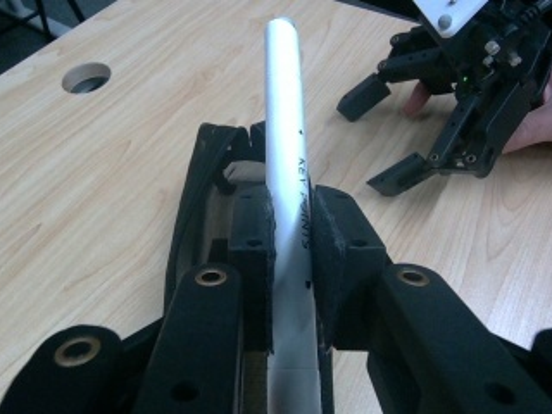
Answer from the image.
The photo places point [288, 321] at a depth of 3.7 in.
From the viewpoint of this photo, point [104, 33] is 16.0 in away.
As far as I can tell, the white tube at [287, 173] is 4.5 in from the camera.
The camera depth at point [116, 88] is 13.9 in.
